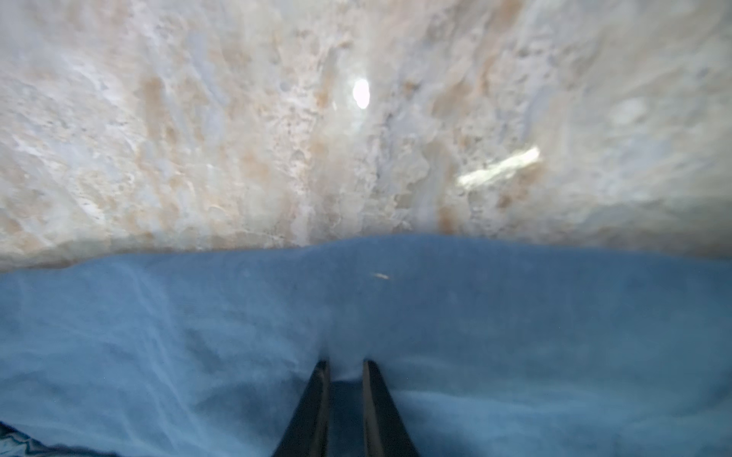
> Quick one: depth of the point at (68, 260)?
108 mm.
> what is distance of the point at (329, 97) to the camera
63 mm.
> In this photo, does the point at (377, 361) lie less than 60 mm from the point the shot was taken from?
No.
> Under 110 mm from the camera, the point at (166, 101)?
Yes.
> From the camera, how far is the point at (479, 238)?
68 mm.
> At what distance from the camera does the point at (384, 214) appear?
71 mm.
